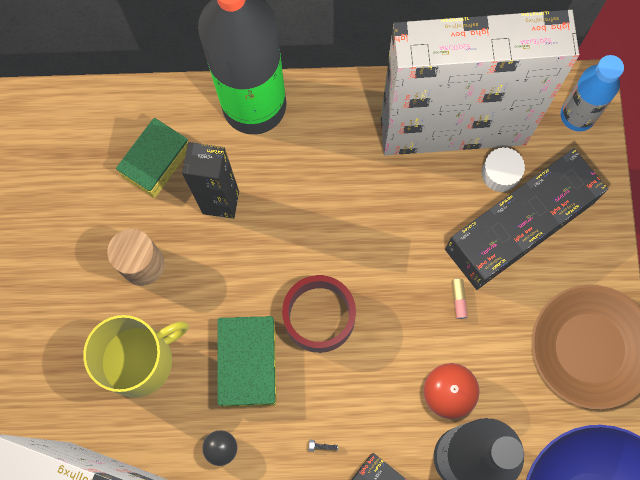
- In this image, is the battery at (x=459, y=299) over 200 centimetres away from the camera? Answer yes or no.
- no
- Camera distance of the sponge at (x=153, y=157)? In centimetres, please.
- approx. 123.1 centimetres
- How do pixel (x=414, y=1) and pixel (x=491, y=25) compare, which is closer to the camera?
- pixel (x=491, y=25)
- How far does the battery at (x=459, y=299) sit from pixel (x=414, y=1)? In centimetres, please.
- approx. 44.8 centimetres
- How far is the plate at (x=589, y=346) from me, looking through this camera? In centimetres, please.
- approx. 119.8 centimetres
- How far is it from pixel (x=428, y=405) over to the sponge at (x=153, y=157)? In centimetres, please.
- approx. 47.3 centimetres
